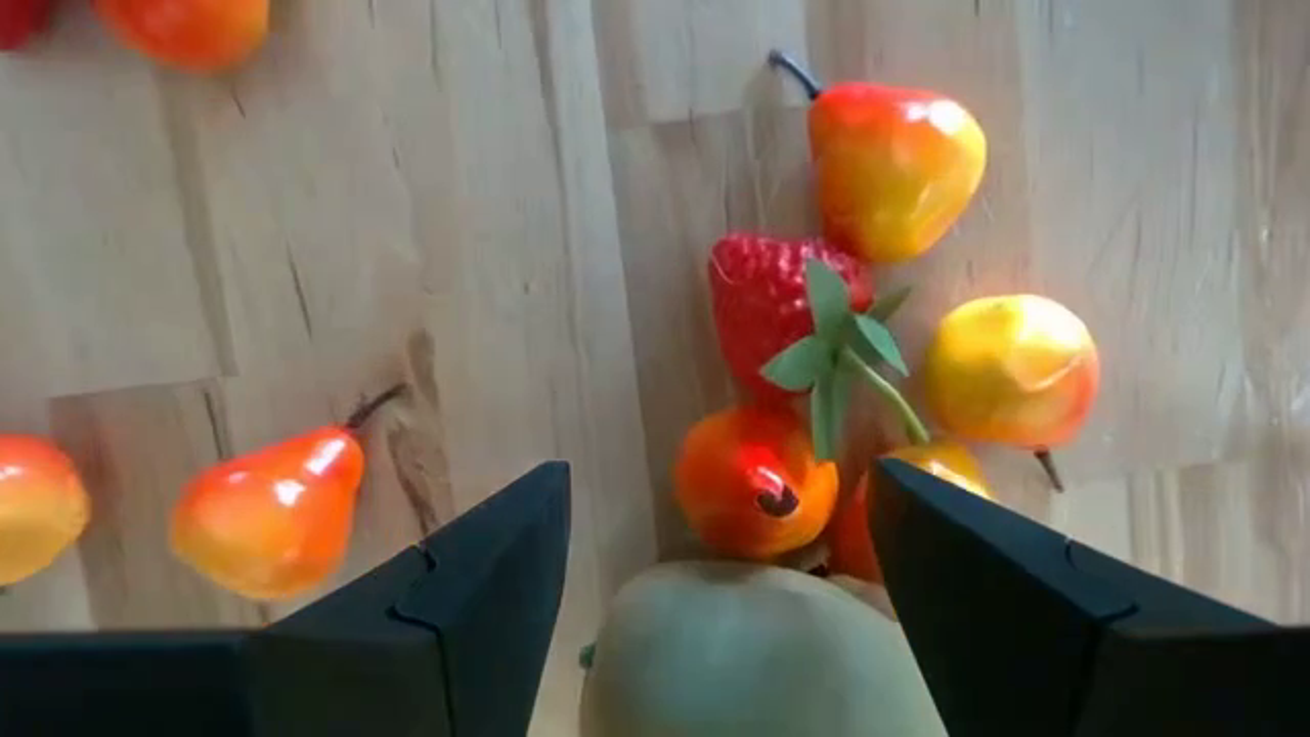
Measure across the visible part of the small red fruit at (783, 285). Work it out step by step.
Actual size ≈ 2.8 cm
Edges: (724, 357), (820, 240)
Apparent size = √((820 - 724)² + (357 - 240)²) = 151 px
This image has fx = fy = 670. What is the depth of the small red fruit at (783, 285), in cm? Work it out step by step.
Distance from the camera = focal length · actual size / apparent size = 670 · 2.8 / 151 = 12.4 cm
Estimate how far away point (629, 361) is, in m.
0.145
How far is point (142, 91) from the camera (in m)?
0.140
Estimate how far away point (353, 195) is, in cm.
14.2
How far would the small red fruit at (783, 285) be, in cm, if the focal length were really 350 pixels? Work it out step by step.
Distance from the camera = focal length · actual size / apparent size = 350 · 2.8 / 151 = 6.5 cm
